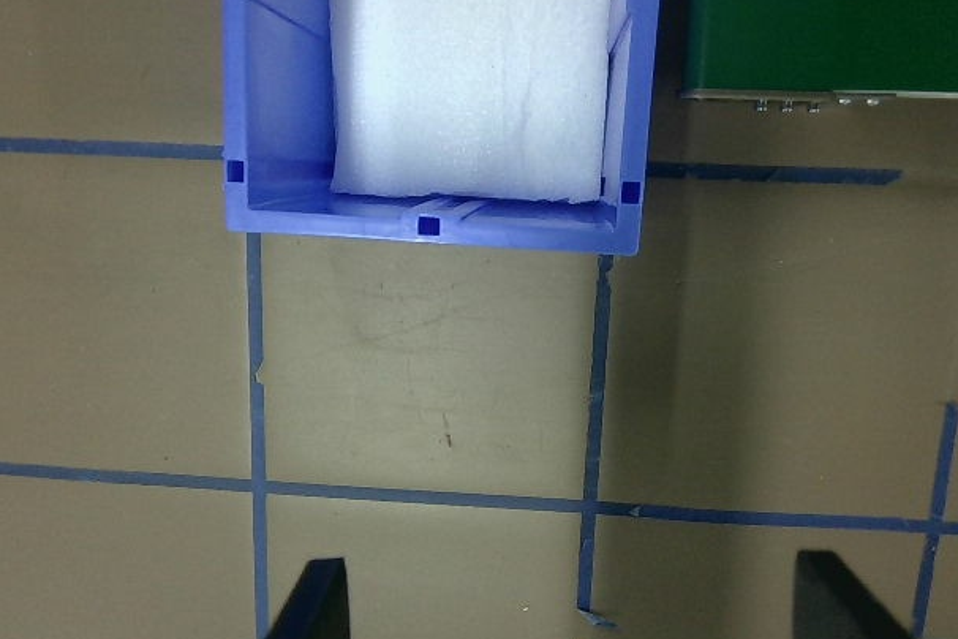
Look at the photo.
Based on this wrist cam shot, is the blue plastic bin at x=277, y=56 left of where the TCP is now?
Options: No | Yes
Yes
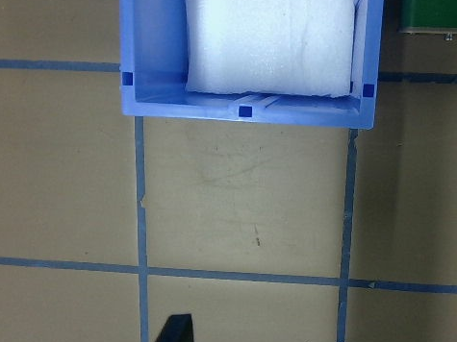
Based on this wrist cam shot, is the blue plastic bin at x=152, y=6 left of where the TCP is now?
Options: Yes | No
Yes
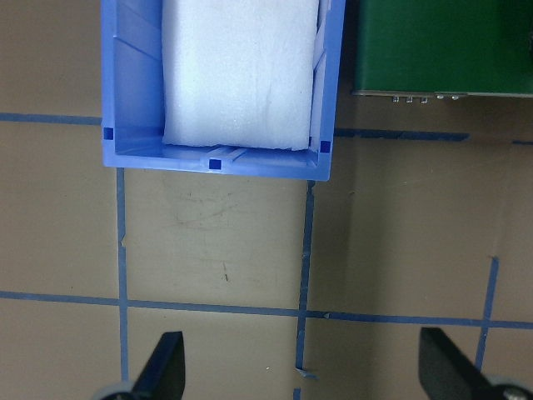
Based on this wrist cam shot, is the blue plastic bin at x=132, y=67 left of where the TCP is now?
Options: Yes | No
Yes
